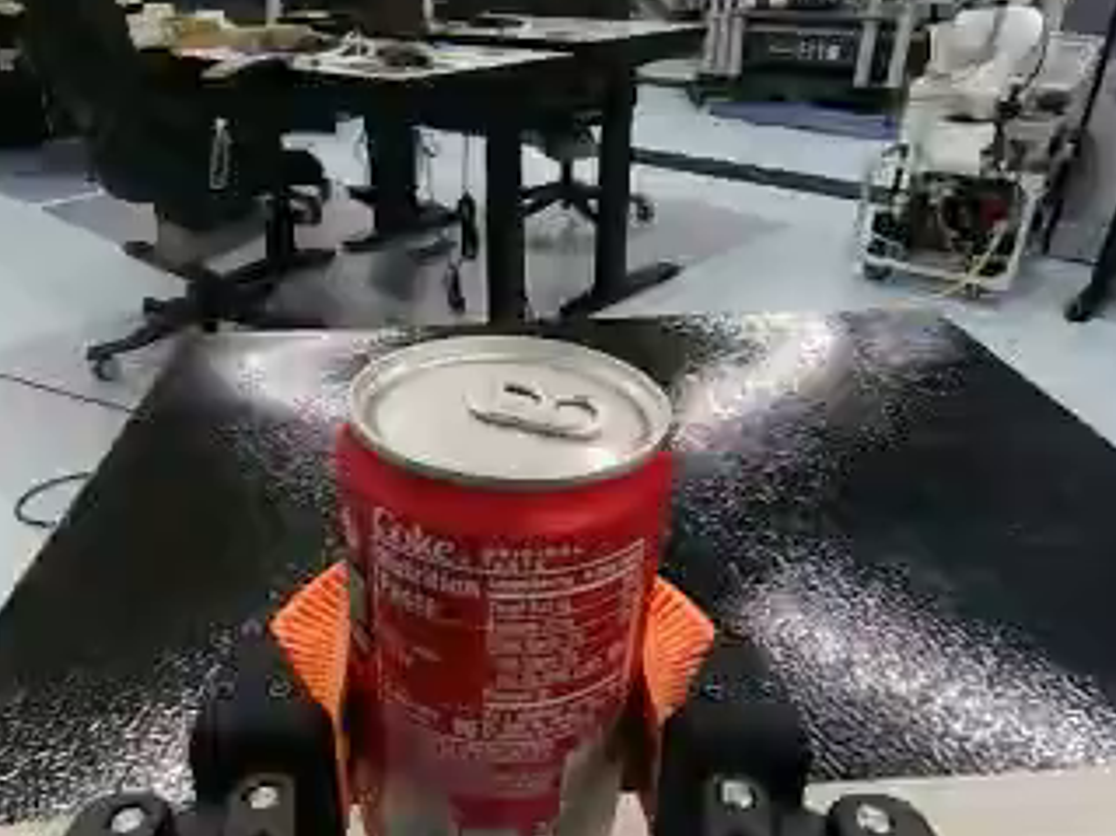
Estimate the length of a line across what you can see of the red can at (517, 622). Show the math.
Physical size ≈ 5.1 cm
Edge pixels: (355, 622), (641, 622)
Size in the image = 641 − 355 = 286 px
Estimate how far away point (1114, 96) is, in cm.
261.0
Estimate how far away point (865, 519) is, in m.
0.340
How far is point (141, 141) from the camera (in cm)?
181.6
